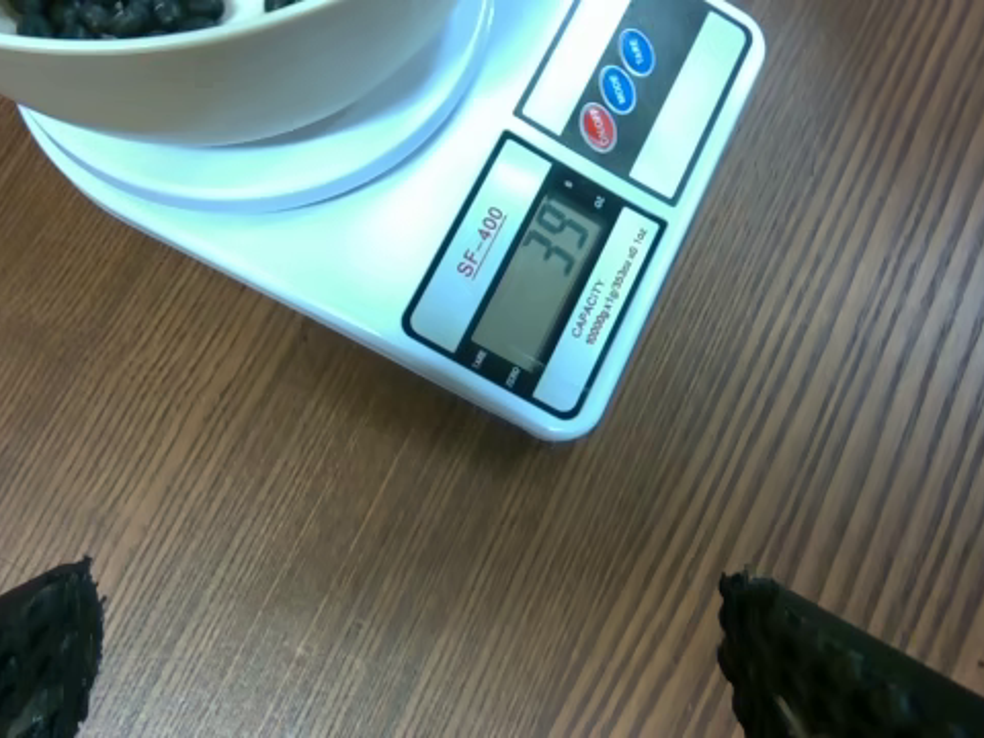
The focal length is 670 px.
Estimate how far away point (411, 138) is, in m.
0.181
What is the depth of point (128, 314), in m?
0.204
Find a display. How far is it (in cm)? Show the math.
Position in the image: (558, 244)
Edges: (503, 357), (578, 207)
Span in pixels = √((578 - 503)² + (357 - 207)²) = 168 px
Physical span ≈ 5.0 cm
Distance = focal length · physical span / span in pixels = 670 · 5.0 / 168 = 19.9 cm
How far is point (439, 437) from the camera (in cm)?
20.0
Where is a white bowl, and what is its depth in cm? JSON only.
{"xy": [222, 85], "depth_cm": 11.9}
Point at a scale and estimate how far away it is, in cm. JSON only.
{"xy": [462, 218], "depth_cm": 18.8}
